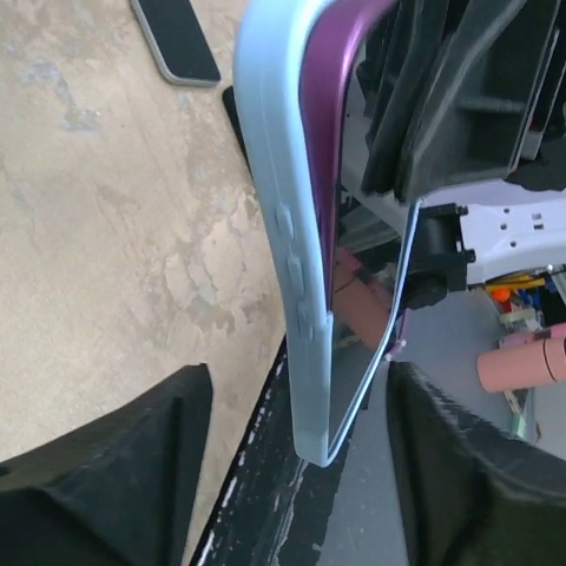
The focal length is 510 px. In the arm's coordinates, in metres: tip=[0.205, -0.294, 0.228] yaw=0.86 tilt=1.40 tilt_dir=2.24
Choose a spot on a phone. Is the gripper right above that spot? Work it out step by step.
Phone: pixel (178, 70)
Where the gripper would land: (11, 453)
Gap right in the picture ≈ 0.043 m
Gap up in the picture ≈ 0.331 m
Picture right, in the arm's axes = (cos(yaw), sin(yaw)) = (cos(0.86), sin(0.86)) = (0.652, 0.758)
Picture up, in the arm's axes = (-sin(yaw), cos(yaw)) = (-0.758, 0.652)
Move = gap right × picture right + gap up × picture up = 0.043 × (0.652, 0.758) + 0.331 × (-0.758, 0.652) = (-0.223, 0.248) m
New position = tip + move = (0.205, -0.294) + (-0.223, 0.248) = (-0.018, -0.046) m
Length of the move = √((-0.223)² + 0.248²) = 0.334 m
Lined up (within 0.02 m)? 0.334 ≥ 0.02, so no
